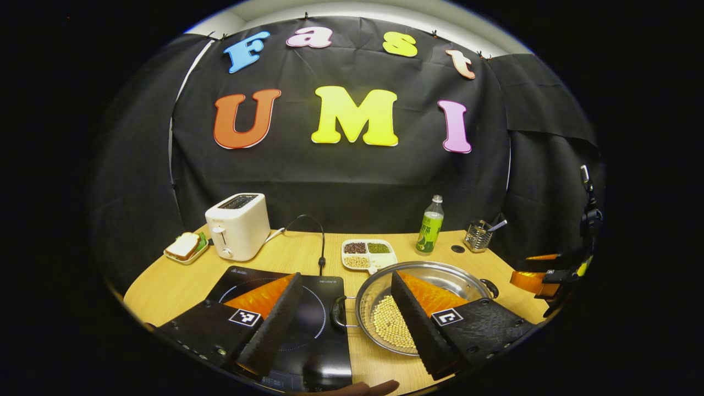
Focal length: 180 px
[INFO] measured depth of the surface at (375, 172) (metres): 0.68
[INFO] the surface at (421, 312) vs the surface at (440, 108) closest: surface at (421, 312)
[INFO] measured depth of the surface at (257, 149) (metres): 0.62
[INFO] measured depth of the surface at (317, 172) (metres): 0.67
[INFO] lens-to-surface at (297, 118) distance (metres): 0.61
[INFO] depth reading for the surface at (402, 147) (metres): 0.65
